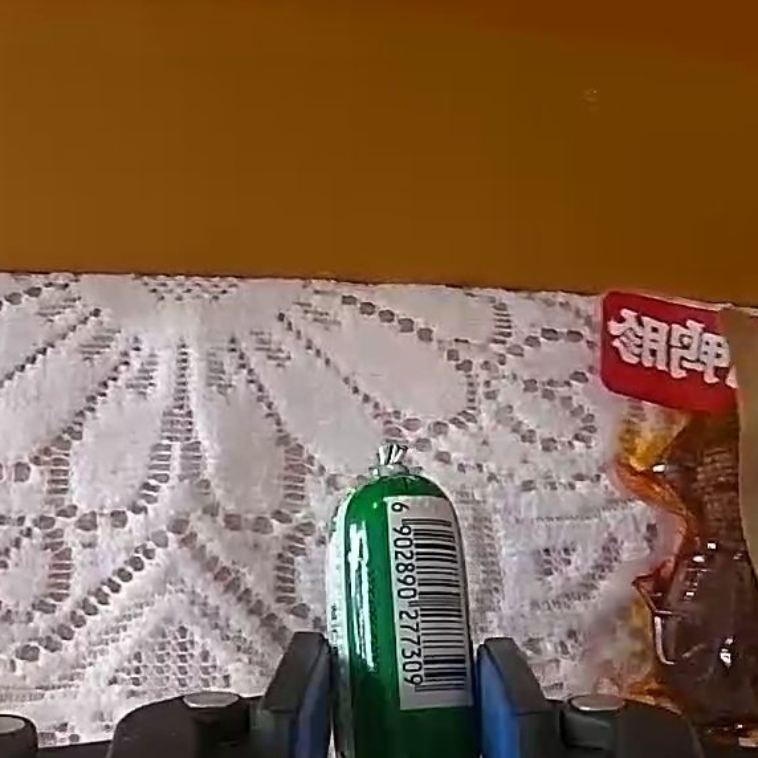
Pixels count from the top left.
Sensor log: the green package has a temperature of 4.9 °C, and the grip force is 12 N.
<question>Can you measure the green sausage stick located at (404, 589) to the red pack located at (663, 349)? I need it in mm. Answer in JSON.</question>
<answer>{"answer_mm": 119}</answer>
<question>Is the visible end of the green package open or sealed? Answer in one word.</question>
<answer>Sealed</answer>
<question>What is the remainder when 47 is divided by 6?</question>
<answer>The remainder is 5</answer>
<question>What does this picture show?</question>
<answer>A gripper holds a green sausage-shaped package with a barcode over a white lace cloth, with a shiny brown snack packet with a red label at the right.</answer>
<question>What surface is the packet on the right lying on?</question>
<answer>A white lace cloth</answer>
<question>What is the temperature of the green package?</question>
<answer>The green package's temperature is 4.9 °C.</answer>
